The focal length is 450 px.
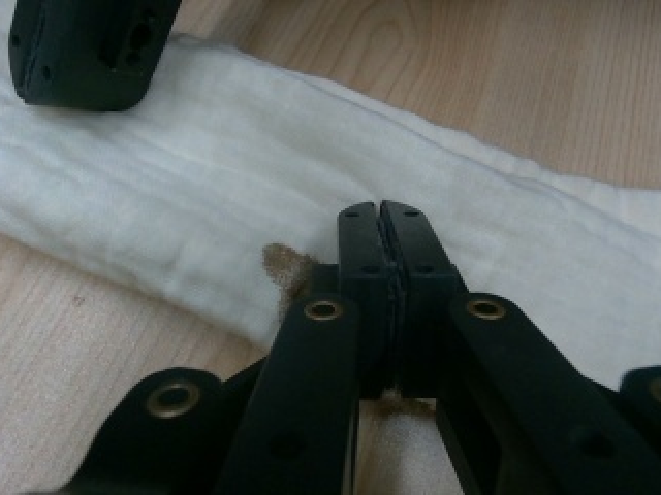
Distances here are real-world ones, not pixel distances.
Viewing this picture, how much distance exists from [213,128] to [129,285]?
0.138ft

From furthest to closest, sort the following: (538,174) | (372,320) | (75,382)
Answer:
(538,174), (75,382), (372,320)

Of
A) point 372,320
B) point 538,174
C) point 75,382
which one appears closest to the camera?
point 372,320

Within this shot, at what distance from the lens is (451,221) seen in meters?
0.104

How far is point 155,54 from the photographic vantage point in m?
0.103

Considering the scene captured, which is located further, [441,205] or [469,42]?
[469,42]

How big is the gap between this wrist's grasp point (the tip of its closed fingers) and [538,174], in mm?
53

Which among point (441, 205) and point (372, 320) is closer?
point (372, 320)

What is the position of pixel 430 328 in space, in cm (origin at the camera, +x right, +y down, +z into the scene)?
(1.8, 1.4, 7.8)

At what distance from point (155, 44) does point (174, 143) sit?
22mm

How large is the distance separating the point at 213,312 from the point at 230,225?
1.9cm

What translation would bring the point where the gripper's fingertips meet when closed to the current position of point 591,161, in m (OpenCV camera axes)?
(0.066, -0.028, 0.022)

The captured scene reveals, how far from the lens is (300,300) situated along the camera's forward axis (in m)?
0.077

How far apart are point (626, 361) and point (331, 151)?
81mm

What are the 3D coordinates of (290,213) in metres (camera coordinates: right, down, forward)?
(-0.009, -0.008, 0.100)

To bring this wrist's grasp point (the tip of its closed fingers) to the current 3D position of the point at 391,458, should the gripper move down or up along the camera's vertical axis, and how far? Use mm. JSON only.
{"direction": "down", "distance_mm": 46}

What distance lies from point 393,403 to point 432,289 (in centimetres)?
4.1

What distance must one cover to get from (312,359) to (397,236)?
0.112ft

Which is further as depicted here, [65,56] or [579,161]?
[579,161]

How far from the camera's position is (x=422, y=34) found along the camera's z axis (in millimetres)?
143

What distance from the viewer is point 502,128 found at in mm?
134

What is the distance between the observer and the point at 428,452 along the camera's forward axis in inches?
4.03

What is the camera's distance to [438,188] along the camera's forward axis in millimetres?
106

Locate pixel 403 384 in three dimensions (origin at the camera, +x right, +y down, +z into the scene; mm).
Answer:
(13, 25, 80)

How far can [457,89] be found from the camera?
0.137m

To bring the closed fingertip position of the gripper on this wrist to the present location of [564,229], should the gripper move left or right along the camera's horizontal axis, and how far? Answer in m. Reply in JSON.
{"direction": "right", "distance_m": 0.042}

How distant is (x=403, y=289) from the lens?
0.257ft
